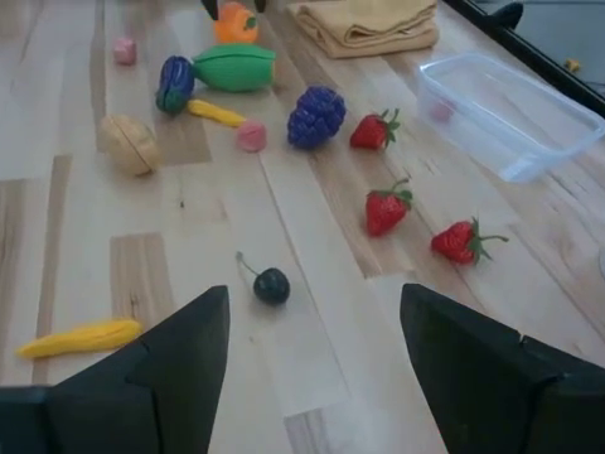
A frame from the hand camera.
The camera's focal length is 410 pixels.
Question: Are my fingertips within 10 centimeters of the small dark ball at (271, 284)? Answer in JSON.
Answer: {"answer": false}

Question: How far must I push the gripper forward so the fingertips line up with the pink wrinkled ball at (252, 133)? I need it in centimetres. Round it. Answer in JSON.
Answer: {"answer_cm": 29}

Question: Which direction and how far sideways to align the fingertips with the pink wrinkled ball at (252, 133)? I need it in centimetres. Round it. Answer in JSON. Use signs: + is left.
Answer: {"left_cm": 3}

